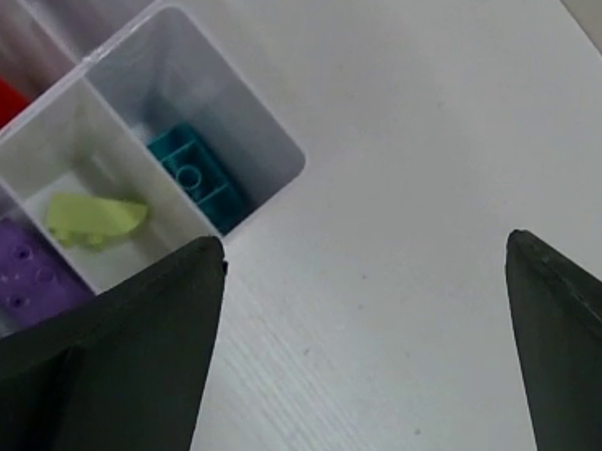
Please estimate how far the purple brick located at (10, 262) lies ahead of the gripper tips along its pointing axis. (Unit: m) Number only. 0.08
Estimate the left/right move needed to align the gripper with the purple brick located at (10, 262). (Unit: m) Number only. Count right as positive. -0.18
